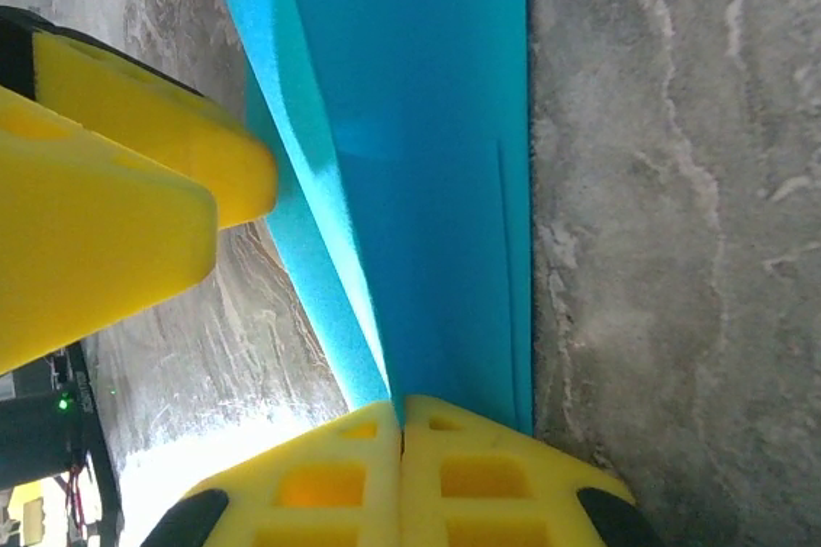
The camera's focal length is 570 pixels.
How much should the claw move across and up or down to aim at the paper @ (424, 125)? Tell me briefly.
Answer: 0.3 cm to the right and 4.8 cm up, then it's aligned.
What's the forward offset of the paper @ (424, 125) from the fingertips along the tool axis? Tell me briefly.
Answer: 1.3 cm more.
